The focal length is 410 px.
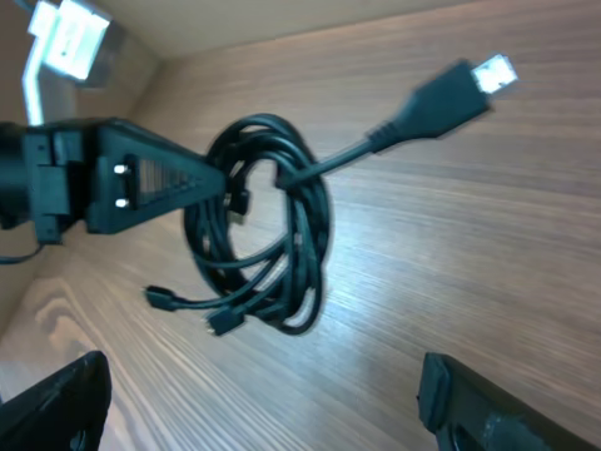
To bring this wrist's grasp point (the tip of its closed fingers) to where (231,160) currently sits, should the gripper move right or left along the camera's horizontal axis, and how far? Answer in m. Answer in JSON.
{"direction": "left", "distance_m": 0.036}

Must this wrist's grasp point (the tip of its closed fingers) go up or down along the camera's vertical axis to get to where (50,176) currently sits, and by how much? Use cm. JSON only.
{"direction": "up", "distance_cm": 6.1}

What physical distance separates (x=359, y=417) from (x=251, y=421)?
0.118 meters

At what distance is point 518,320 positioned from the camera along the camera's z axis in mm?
316

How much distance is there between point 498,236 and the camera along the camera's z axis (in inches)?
13.83

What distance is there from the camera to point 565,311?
0.993 feet

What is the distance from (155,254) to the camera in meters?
0.623

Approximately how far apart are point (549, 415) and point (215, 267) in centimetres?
24.3

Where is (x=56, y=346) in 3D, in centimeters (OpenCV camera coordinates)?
(-42.5, 21.1, 67.6)

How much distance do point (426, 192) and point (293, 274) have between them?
25.1 cm

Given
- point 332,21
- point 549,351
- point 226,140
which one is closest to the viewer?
point 226,140

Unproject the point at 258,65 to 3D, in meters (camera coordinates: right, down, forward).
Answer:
(-0.073, -0.275, 0.693)

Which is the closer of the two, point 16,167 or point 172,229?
point 16,167

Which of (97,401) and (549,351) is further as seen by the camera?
(549,351)

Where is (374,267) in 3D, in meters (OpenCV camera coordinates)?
(0.072, 0.041, 0.402)

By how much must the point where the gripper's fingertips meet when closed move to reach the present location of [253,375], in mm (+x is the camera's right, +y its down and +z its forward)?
(-43, 123, 331)

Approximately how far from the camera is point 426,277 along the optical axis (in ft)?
1.214

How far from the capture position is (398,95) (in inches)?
18.95

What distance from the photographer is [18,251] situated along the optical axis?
820mm

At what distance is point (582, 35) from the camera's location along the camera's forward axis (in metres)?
0.388

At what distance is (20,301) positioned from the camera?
0.842 meters

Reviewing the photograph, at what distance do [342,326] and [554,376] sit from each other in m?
0.169

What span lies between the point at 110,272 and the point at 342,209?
0.444 metres

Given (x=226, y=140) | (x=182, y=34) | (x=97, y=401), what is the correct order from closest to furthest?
(x=97, y=401)
(x=226, y=140)
(x=182, y=34)

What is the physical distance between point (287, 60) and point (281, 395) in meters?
0.498

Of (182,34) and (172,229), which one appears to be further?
(182,34)

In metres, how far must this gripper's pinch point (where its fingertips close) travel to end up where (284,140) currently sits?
0.145
